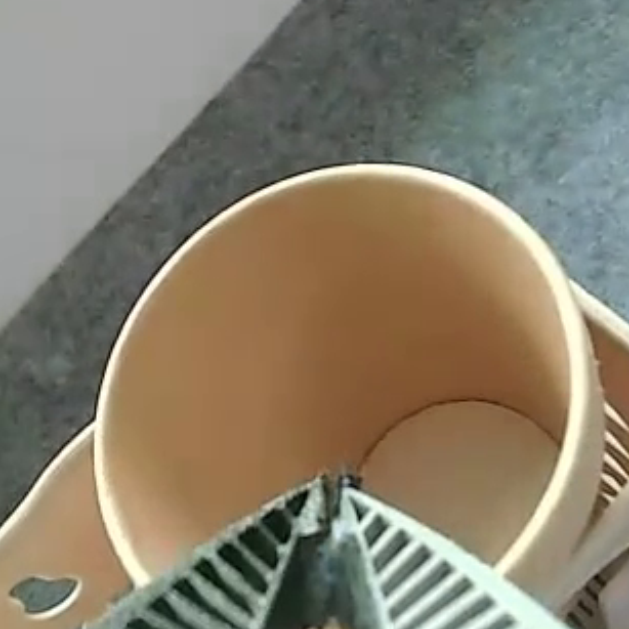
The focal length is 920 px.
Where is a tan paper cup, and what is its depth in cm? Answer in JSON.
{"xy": [312, 287], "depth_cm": 16.5}
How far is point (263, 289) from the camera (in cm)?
16.2
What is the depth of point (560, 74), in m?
0.37
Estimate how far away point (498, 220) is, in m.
0.13
